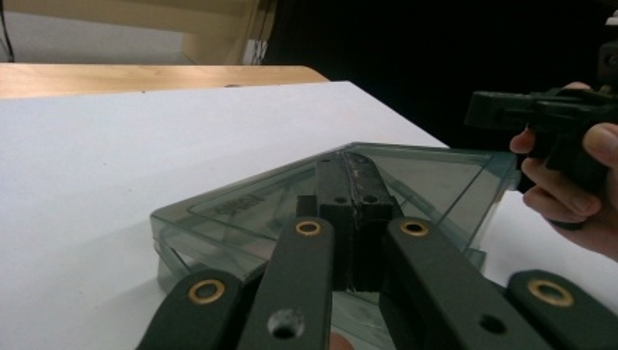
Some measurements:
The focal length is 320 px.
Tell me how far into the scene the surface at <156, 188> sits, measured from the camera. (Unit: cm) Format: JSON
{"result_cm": 22.8}

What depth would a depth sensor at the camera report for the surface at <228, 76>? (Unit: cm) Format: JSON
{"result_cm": 47.8}

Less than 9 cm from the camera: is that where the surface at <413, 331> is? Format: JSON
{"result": true}

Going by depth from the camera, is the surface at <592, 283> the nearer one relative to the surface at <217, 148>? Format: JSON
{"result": false}

